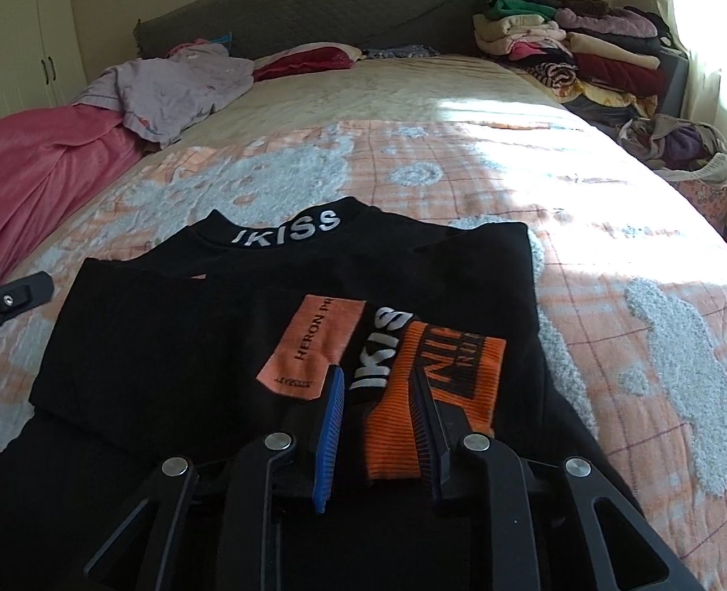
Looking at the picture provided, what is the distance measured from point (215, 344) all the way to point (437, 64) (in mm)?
1347

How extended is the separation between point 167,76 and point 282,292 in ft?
3.221

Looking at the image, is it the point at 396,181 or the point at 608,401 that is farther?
the point at 396,181

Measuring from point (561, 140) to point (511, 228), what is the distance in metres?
0.355

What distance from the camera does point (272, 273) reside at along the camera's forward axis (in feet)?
0.786

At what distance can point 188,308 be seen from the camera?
0.692 ft

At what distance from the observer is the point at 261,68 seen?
1.261 meters

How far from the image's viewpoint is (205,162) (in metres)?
0.487

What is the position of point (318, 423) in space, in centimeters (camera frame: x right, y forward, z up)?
(-1.2, 8.5, -3.4)

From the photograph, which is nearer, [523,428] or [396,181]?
[523,428]

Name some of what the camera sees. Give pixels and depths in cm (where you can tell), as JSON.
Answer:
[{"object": "bed", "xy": [628, 217], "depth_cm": 27.7}, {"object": "orange cuff", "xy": [434, 389]}]

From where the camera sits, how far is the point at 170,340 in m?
0.192

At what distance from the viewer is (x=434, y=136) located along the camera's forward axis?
0.465 meters

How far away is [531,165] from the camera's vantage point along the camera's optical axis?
1.208 feet

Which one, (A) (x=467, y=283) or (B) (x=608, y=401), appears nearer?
(B) (x=608, y=401)

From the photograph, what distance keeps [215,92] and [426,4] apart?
49.02 inches

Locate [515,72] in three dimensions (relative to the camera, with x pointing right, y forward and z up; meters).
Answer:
(0.637, 1.118, 0.953)

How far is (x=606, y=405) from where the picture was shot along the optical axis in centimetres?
14.4
